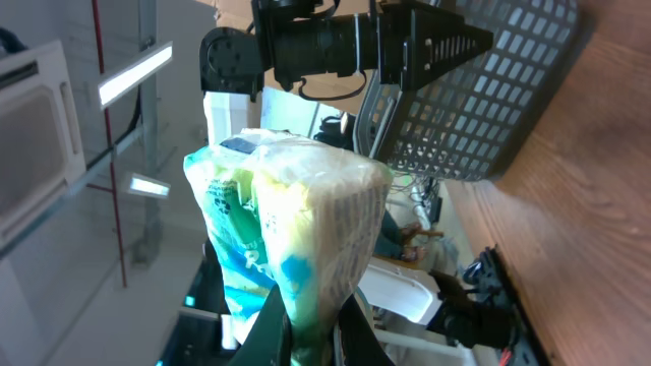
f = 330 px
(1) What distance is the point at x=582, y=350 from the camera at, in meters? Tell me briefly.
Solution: Roughly 0.41 metres.
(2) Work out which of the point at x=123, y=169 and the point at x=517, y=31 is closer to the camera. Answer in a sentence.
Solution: It's the point at x=517, y=31.
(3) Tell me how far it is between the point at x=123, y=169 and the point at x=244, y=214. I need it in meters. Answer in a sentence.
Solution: That's roughly 4.88 metres.
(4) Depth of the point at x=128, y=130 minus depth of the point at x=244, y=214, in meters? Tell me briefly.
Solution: 3.96 metres more distance.
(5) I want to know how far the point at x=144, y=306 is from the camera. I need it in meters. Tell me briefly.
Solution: Somewhere near 4.46 metres.
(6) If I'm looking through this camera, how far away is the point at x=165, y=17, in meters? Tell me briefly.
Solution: 3.79 metres or so.
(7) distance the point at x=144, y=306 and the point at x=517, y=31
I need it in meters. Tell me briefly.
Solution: 5.18 metres or so.
